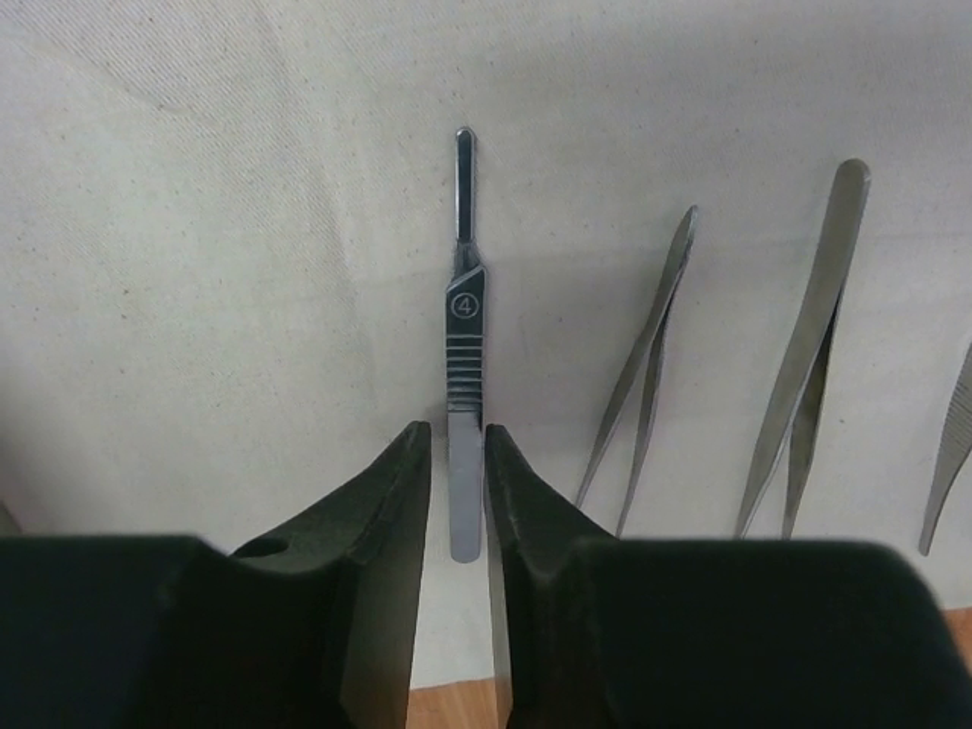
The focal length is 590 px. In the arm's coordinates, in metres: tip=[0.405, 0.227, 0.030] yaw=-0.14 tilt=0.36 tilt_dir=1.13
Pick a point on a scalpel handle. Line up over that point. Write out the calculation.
Scalpel handle: pixel (462, 350)
Spot straight below the gripper: (455, 431)
Error right in the image ≈ 0.002 m
Error up in the image ≈ 0.024 m
Image right, in the arm's axes = (cos(yaw), sin(yaw)) = (cos(-0.14), sin(-0.14)) = (0.990, -0.140)
Image up, in the arm's axes = (-sin(yaw), cos(yaw)) = (0.140, 0.990)
Move = error right × image right + error up × image up = 0.002 × (0.990, -0.140) + 0.024 × (0.140, 0.990) = (0.005, 0.023) m
Goal = tip + move = (0.405, 0.227) + (0.005, 0.023) = (0.410, 0.250) m
Distance to move = √(0.005² + 0.023²) = 0.024 m
Lined up before the move (within 0.02 m)? 0.024 ≥ 0.02, so no
